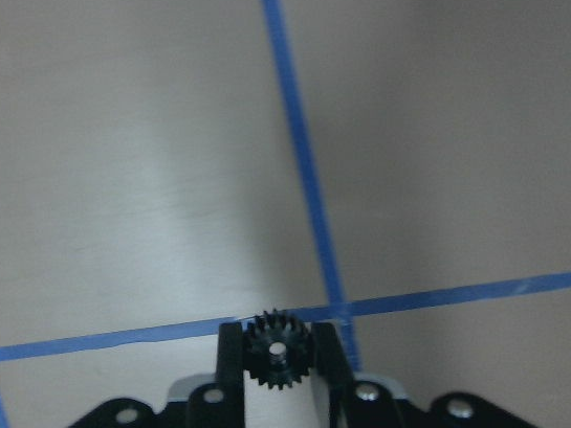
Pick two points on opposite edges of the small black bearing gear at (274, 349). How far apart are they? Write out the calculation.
Real size: about 1.9 cm
Endpoints: (244, 349), (310, 349)
Size in pixels = 310 - 244 = 66 px
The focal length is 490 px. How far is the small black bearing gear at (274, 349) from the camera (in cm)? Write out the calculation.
Distance from the camera = focal length * real size / size in pixels = 490 * 1.9 / 66 = 14.1 cm
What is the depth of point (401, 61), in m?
0.260
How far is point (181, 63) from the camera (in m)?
0.271
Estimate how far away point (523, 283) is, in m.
0.278
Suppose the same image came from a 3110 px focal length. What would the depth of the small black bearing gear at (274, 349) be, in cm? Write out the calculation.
Distance from the camera = focal length * real size / size in pixels = 3110 * 1.9 / 66 = 89.5 cm
